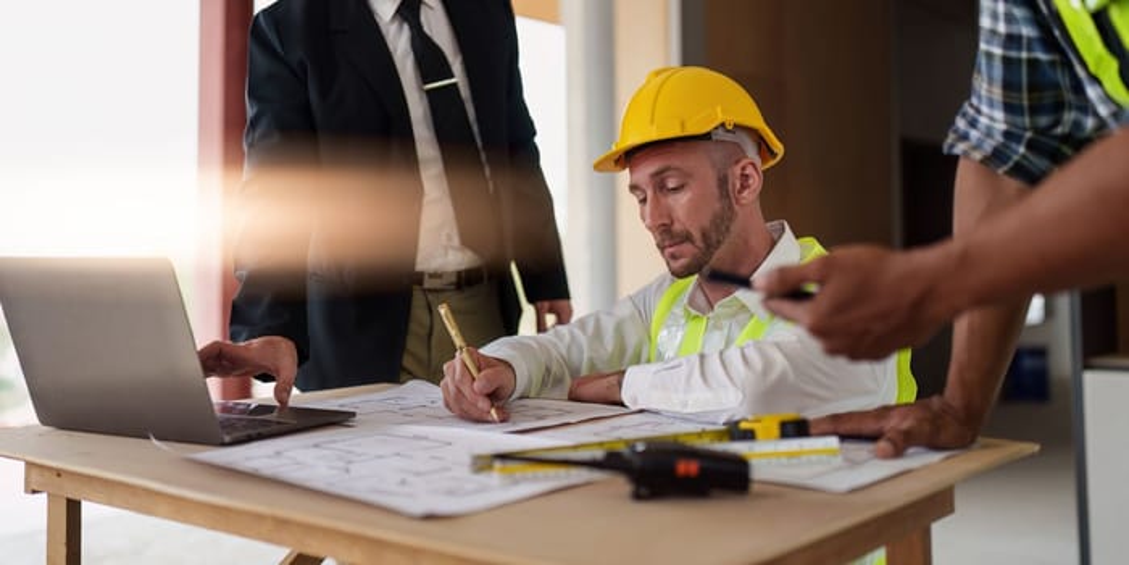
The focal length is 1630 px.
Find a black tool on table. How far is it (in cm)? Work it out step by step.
Location: (665, 468)
Edges: (497, 456), (749, 478)
Apparent size = sqrt((749 - 497)^2 + (478 - 456)^2) = 253 px
True size: about 25.6 cm
Depth = focal length * true size / apparent size = 1630 * 25.6 / 253 = 164.9 cm
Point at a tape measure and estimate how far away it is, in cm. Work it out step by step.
Location: (726, 439)
Edges: (471, 462), (836, 436)
Apparent size = sqrt((836 - 471)^2 + (462 - 436)^2) = 366 px
True size: about 40.8 cm
Depth = focal length * true size / apparent size = 1630 * 40.8 / 366 = 181.7 cm
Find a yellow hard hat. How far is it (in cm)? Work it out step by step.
Location: (687, 113)
Edges: (623, 120), (757, 107)
Apparent size = sqrt((757 - 623)^2 + (120 - 107)^2) = 135 px
True size: about 21.1 cm
Depth = focal length * true size / apparent size = 1630 * 21.1 / 135 = 254.8 cm
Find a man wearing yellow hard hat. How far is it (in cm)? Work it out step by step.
Location: (684, 309)
Edges: (636, 405), (758, 108)
Apparent size = sqrt((758 - 636)^2 + (405 - 108)^2) = 321 px
True size: about 50.6 cm
Depth = focal length * true size / apparent size = 1630 * 50.6 / 321 = 256.9 cm
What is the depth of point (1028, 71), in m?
2.075
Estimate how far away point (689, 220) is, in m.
2.588
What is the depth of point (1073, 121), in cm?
209.0
